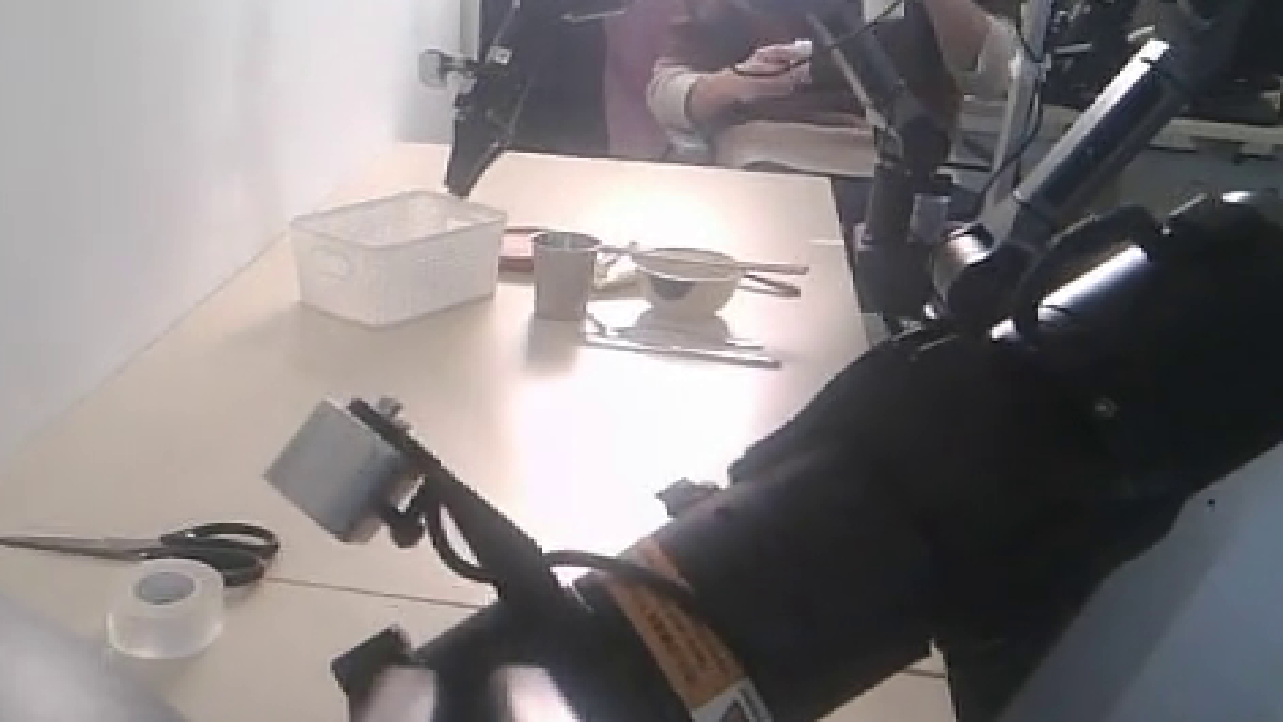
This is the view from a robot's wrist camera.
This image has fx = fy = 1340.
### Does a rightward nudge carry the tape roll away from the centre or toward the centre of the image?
toward the centre

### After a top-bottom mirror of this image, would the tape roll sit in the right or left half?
left

